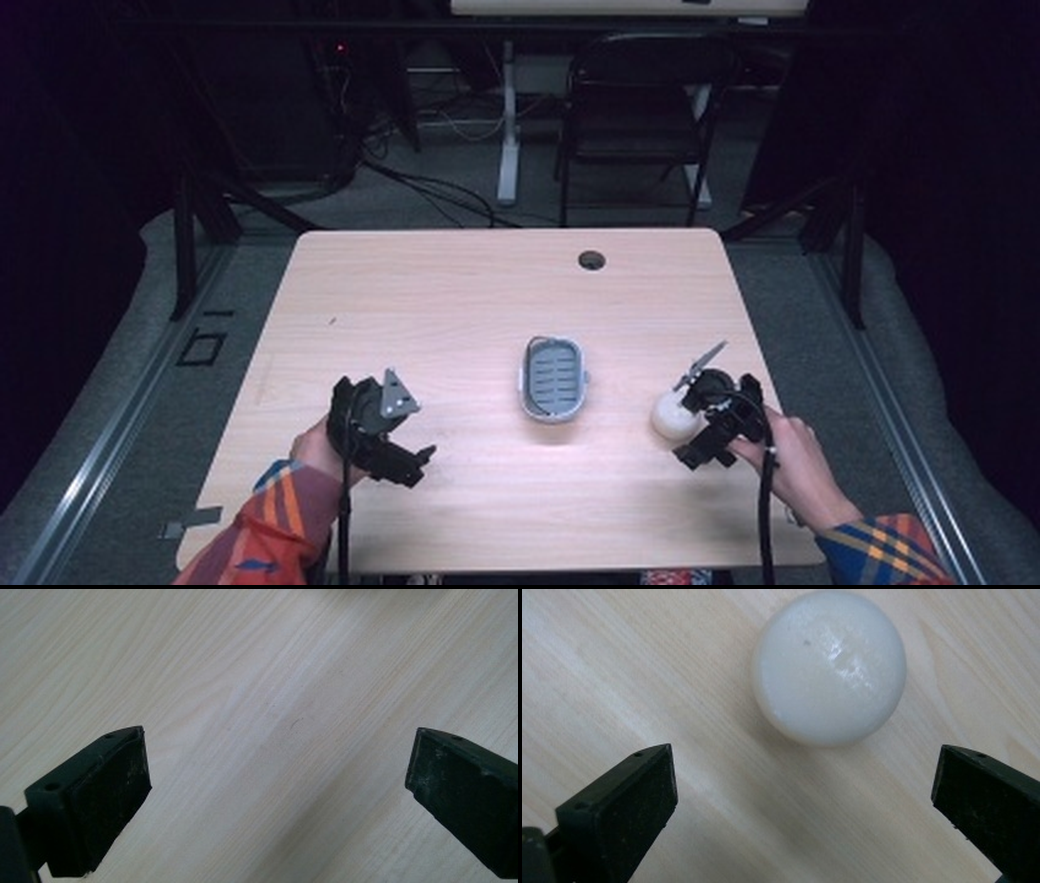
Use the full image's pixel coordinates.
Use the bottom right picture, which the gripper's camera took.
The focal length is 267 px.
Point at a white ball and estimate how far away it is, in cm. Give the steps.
Position in the image: (829, 665)
Opposite edges: (751, 668), (905, 668)
Apparent span = 905 - 751 = 154 px
Real span: about 6.3 cm
Distance from the camera = focal length * real span / apparent span = 267 * 6.3 / 154 = 10.9 cm
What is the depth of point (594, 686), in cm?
12.9
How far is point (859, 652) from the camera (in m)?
0.102
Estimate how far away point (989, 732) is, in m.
0.151
